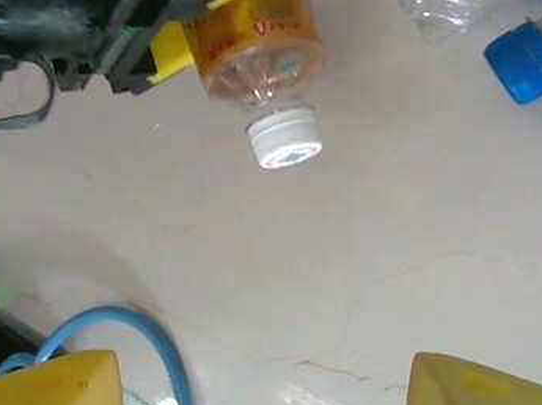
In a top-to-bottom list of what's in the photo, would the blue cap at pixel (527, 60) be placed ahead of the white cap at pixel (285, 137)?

Yes

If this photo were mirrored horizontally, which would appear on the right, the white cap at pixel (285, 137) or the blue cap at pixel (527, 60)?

The white cap

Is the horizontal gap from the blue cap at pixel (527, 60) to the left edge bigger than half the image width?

Yes

